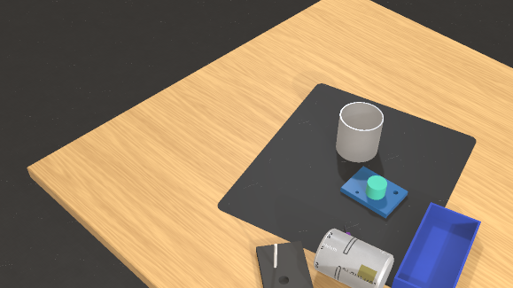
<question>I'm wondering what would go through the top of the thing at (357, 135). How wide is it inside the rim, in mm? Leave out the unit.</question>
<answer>78</answer>
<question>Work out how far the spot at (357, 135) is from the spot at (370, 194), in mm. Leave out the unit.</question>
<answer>116</answer>
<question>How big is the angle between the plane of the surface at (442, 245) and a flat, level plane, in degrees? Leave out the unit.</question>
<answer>0</answer>
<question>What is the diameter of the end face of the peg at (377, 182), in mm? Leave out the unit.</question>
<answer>36</answer>
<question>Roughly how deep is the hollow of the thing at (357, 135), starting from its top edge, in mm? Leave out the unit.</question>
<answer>79</answer>
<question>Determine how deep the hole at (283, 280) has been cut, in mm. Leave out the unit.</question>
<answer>7</answer>
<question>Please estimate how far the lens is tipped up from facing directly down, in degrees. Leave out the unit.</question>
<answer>47</answer>
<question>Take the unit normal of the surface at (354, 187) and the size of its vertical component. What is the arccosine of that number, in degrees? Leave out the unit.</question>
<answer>2</answer>
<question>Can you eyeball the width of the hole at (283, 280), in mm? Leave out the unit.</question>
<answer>17</answer>
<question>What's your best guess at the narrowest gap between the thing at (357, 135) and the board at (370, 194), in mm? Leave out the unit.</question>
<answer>20</answer>
